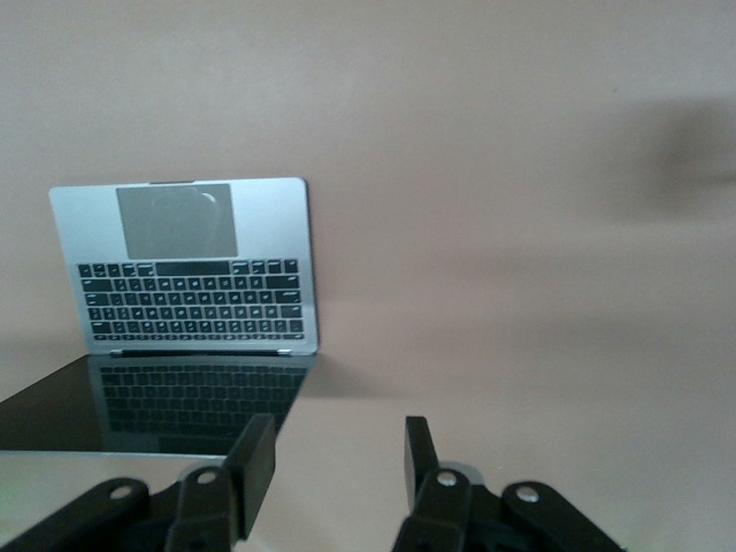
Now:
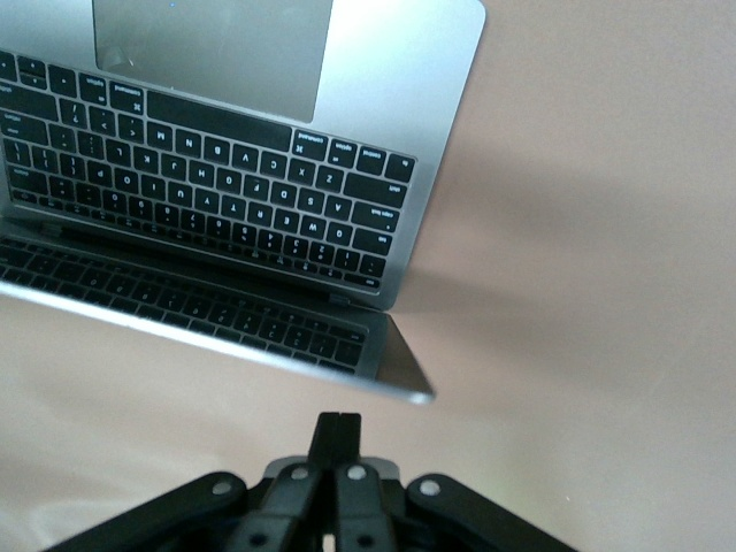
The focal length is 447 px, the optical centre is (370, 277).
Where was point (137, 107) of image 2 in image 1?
[151, 273]
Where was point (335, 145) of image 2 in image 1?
[253, 264]
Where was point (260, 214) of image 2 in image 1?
[226, 312]
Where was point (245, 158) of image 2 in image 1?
[210, 283]
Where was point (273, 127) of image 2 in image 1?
[219, 263]
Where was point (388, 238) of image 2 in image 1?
[299, 307]
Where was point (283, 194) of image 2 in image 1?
[235, 298]
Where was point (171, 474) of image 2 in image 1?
hidden
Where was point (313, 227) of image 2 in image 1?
[256, 312]
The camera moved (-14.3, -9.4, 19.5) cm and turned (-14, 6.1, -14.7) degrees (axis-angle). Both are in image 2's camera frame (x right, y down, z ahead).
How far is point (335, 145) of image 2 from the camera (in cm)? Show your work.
In image 1: (253, 264)
Lens distortion: small
Corrected for the turn = (253, 264) rotated by (14, -6.1, 14.7) degrees = (216, 111)
Shift in x = 216 - 335 = -119 px
Pixels from centre = 216 - 370 = -154 px
Depth = (focal length * move right - pixels from centre * move ahead) / shift = (447 * (-14.3) - (-154) * 19.5) / (-119) = (-6392.1 - (-3003)) / (-119) = -3389.1 / (-119) = 28.5 cm
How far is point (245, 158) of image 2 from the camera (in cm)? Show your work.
In image 1: (210, 283)
Lens distortion: small
Corrected for the turn = (210, 283) rotated by (14, -6.1, 14.7) degrees = (165, 119)
Shift in x = 165 - 245 = -80 px
Pixels from centre = 165 - 370 = -205 px
Depth = (focal length * move right - pixels from centre * move ahead) / shift = (447 * (-14.3) - (-205) * 19.5) / (-80) = (-6392.1 - (-3997.5)) / (-80) = -2394.6 / (-80) = 29.9 cm
